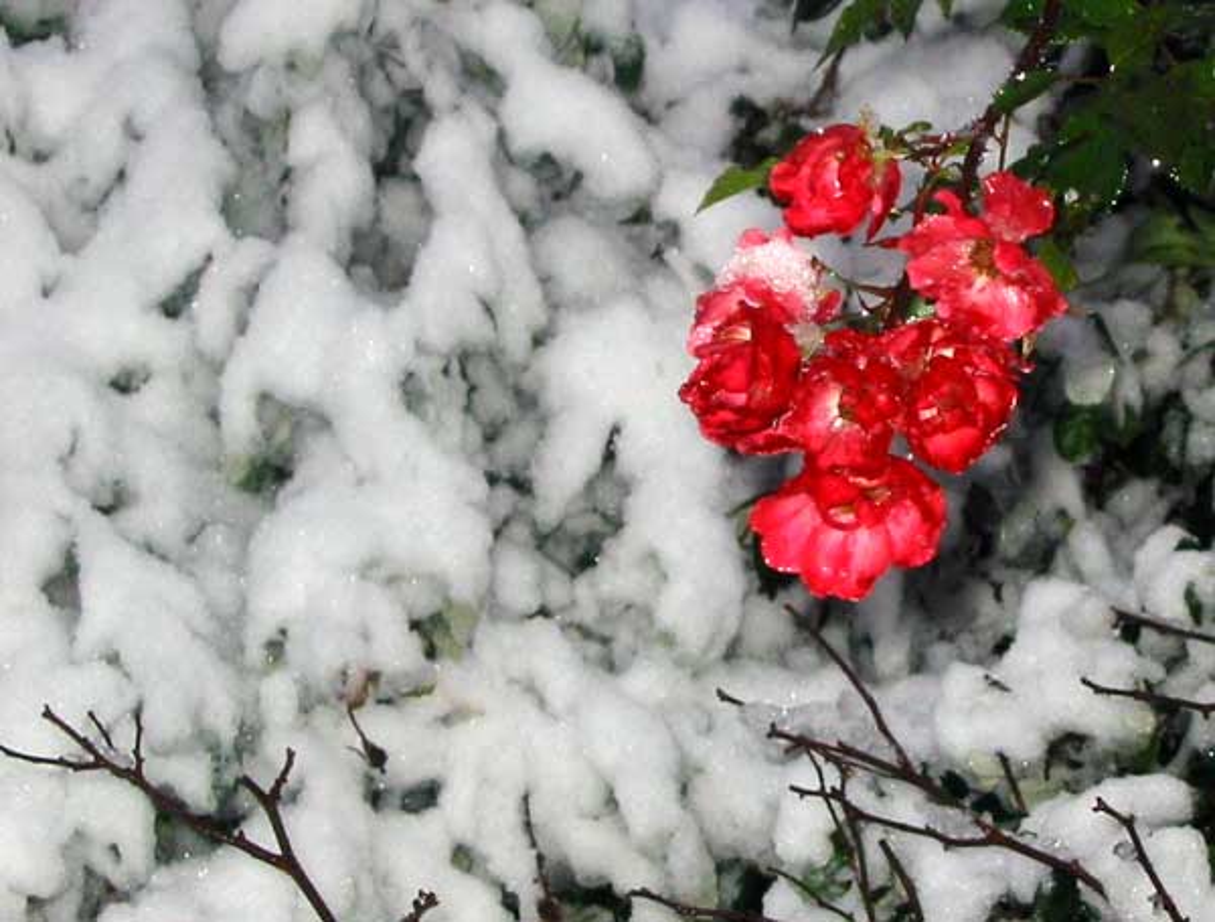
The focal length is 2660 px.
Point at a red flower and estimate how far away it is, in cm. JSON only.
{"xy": [851, 525], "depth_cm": 83.2}
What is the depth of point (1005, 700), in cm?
103.4
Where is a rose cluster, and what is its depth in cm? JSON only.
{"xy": [871, 369], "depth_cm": 80.1}
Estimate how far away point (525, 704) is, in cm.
104.4
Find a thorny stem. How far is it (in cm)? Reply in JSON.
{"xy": [960, 839], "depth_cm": 97.9}
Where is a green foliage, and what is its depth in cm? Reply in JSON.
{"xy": [736, 183], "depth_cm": 93.7}
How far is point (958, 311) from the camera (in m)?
0.817
